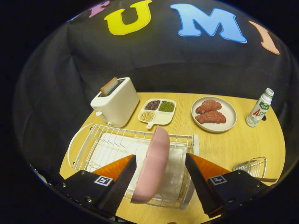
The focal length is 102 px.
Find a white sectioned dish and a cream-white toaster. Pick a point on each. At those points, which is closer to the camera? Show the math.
White sectioned dish: pixel (157, 112), depth ~ 44.0 cm
Cream-white toaster: pixel (116, 104), depth ~ 35.8 cm
Compare the depths: 35.8 < 44.0
Answer: cream-white toaster
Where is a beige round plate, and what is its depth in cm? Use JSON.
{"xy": [229, 118], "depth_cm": 36.2}
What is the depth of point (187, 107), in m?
0.46
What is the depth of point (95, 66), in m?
0.51
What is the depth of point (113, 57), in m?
0.45
